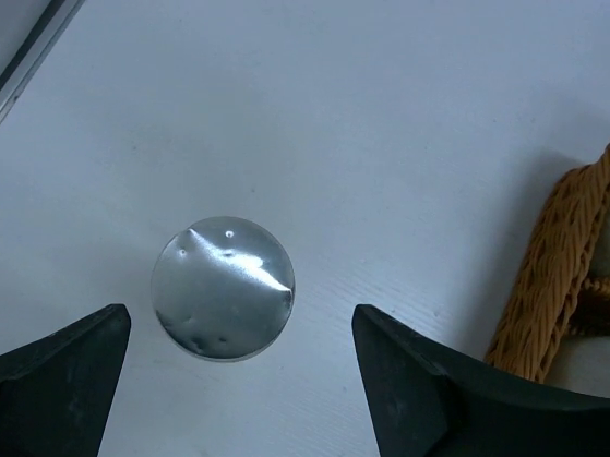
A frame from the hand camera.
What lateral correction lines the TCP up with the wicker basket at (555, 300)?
19.4 centimetres to the right
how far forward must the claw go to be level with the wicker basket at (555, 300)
About 6.9 centimetres
